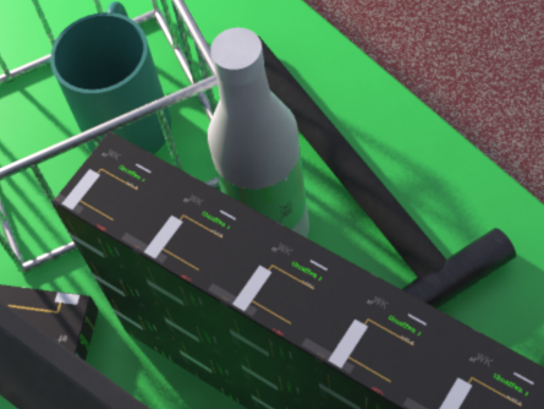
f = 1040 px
- Which is closer to the camera if you compare the box seen at (309, 339) and the surface at (438, 301)?
- The box seen at (309, 339)
- For this image, is the surface at (445, 172) less than 1 meter away from the camera?
- Yes
- Give the depth of the surface at (356, 391) relative to the camera. A rough figure will do.
- Approx. 0.54 meters
- Would you say the surface at (495, 390) is behind the surface at (313, 118), depth-wise, from the camera's view?
- No
- quick q: the surface at (64, 285) under 0.3 meters from the cam?
- No
- how far the surface at (438, 301) from the box seen at (309, 339)
A rough figure will do.
- Approx. 0.23 meters
- What's the z-distance of the surface at (437, 388) from the camera? A rough figure will do.
- Approx. 0.53 meters
- Distance between the surface at (356, 391) and the surface at (64, 285) please
A rough figure will do.
- Approx. 0.33 meters
